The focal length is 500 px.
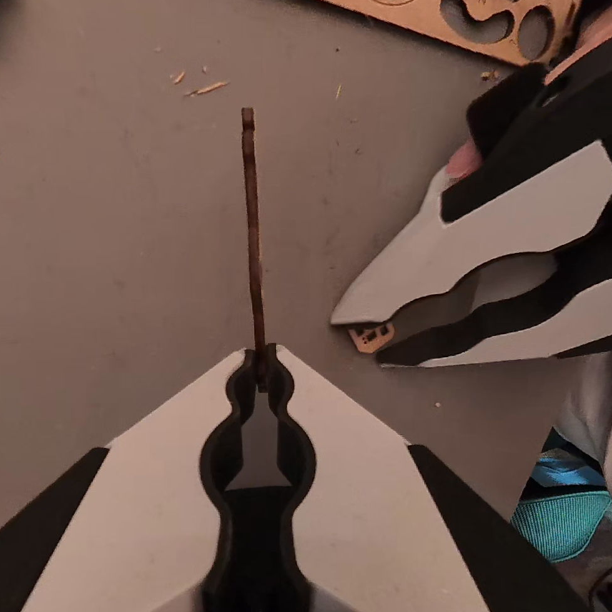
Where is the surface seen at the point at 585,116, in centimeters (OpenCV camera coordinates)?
(6.5, -4.2, 13.5)

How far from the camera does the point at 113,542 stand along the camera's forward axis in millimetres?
69

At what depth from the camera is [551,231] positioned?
6.11 inches

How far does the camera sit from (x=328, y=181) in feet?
0.640

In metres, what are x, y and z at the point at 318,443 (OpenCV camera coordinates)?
(0.002, 0.027, 0.093)

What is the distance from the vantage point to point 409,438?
24.5 cm

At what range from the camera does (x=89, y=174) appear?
16.2cm

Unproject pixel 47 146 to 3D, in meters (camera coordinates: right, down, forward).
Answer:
(-0.078, -0.045, 0.155)

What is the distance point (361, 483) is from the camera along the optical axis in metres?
0.084

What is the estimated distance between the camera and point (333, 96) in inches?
7.42

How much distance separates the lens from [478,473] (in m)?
0.272

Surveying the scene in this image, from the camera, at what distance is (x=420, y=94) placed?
0.202m
